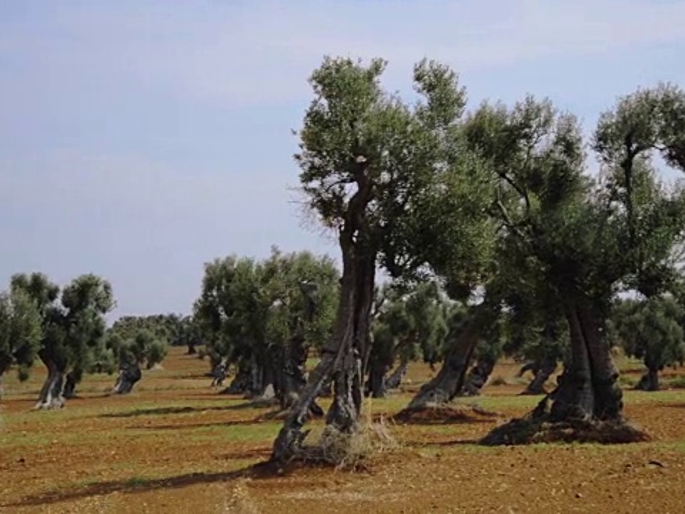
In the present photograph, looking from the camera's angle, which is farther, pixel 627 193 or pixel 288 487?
pixel 627 193

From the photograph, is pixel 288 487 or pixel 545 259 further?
pixel 545 259

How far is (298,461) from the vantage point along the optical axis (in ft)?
75.6

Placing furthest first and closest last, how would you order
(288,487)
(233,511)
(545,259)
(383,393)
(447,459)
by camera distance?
(383,393)
(545,259)
(447,459)
(288,487)
(233,511)

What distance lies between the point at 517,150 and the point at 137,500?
53.0 feet

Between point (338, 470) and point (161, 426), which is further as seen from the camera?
point (161, 426)

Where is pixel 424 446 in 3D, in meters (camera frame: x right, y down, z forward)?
(2.26, 5.21, 28.58)

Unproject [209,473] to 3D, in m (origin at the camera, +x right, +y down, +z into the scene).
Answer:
(-3.03, 4.91, 23.74)

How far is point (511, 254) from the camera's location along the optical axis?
29772mm

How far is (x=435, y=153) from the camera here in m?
23.6

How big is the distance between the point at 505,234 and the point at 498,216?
23.5 inches

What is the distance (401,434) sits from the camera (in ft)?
110

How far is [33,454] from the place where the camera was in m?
31.4

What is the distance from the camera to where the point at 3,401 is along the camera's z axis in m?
77.1

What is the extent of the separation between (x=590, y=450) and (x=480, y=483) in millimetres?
6291

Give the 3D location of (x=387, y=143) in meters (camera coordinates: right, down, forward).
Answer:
(1.01, -2.54, 23.24)

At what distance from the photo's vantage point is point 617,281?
95.2 feet

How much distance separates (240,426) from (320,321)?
11.8 m

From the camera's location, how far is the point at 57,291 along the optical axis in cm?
6716

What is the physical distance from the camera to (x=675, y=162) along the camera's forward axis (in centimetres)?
2907

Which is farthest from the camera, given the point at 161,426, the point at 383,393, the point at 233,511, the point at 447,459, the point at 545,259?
the point at 383,393

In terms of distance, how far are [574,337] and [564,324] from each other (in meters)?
19.2
